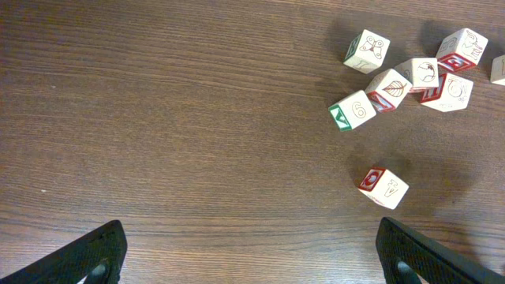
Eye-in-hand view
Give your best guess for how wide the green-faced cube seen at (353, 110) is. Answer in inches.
1.5
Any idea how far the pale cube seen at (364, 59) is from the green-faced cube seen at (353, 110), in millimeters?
55
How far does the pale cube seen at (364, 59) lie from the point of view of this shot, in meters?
0.261
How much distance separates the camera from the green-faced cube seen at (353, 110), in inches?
10.1
